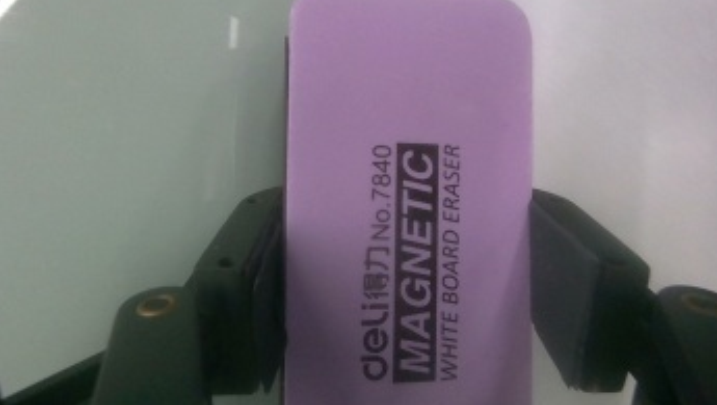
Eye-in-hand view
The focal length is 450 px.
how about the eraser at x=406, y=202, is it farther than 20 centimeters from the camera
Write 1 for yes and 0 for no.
0
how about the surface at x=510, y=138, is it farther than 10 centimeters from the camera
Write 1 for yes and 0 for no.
0
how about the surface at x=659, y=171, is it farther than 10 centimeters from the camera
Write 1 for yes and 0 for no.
1
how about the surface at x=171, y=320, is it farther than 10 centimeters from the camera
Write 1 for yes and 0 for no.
0
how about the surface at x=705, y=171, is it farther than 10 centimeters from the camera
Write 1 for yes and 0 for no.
1
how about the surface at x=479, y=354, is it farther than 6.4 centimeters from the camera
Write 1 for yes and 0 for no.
1
